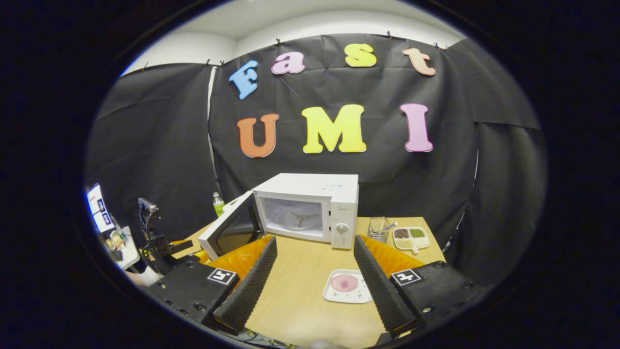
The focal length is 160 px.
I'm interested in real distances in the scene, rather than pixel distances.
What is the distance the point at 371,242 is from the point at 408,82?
0.984 meters

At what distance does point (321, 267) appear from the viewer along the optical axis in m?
0.445

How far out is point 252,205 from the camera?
1.837 feet

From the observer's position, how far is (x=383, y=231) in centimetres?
53.5

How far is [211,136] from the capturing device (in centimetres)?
84.7

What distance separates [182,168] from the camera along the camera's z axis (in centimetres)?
78.6

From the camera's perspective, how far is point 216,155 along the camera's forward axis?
36.12 inches

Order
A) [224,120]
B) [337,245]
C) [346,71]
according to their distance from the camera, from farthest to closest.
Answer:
1. [224,120]
2. [346,71]
3. [337,245]

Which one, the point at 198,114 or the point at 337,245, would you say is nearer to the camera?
the point at 337,245

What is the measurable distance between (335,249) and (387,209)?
48.5cm

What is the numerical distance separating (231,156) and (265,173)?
26.1 cm

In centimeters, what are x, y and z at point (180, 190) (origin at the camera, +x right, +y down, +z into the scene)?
(-91.3, 9.1, 79.7)

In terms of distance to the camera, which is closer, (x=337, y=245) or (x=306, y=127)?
(x=337, y=245)

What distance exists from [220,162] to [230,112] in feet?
1.294

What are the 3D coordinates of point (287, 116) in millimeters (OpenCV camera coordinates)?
(-143, -423, 850)

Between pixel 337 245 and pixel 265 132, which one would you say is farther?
pixel 265 132

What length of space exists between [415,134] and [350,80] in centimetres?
50.5

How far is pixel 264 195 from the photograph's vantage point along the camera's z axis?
577 millimetres

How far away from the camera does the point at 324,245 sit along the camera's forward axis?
0.568 m

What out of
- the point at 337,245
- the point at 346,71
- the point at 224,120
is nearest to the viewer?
the point at 337,245

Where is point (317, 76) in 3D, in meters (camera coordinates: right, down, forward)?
(0.040, -0.698, 0.749)

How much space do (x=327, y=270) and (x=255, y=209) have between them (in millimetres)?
376

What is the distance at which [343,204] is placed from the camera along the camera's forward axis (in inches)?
18.99
